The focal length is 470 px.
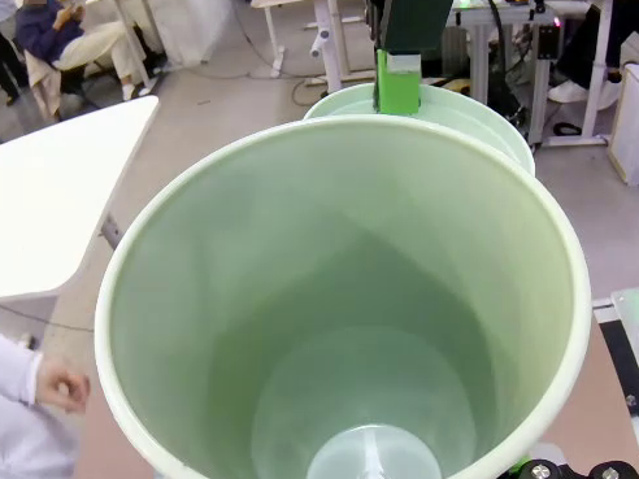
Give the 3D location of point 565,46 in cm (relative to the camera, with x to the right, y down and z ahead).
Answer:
(135.6, -109.1, 222.8)

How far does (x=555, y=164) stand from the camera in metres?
1.97

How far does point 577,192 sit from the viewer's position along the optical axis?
5.982 feet

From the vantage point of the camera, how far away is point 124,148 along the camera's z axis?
93.3 cm

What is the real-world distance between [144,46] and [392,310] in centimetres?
407.8

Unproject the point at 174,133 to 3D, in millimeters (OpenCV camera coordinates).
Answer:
(-873, -645, 2714)

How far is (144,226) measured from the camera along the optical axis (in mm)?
107

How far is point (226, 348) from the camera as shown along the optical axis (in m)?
0.14

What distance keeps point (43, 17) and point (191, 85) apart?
1241 mm

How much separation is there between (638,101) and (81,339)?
2.43 metres

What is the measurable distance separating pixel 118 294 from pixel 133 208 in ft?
7.73

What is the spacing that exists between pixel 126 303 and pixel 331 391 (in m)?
0.10

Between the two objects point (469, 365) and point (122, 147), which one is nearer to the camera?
point (469, 365)

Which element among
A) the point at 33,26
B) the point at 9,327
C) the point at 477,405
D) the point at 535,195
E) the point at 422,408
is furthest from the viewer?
the point at 33,26

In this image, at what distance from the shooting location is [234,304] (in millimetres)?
135

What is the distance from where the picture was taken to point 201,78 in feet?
10.58

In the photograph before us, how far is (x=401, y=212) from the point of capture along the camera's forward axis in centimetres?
13.0

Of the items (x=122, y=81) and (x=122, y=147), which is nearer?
(x=122, y=147)

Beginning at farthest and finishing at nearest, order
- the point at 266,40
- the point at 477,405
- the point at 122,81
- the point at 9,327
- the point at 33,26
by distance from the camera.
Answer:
the point at 266,40 → the point at 122,81 → the point at 33,26 → the point at 9,327 → the point at 477,405

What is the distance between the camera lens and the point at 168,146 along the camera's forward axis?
2.62 meters

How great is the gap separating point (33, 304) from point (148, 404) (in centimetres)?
218.0

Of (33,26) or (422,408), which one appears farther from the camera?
(33,26)

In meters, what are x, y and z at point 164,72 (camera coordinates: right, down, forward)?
(-1.237, -1.337, 3.469)
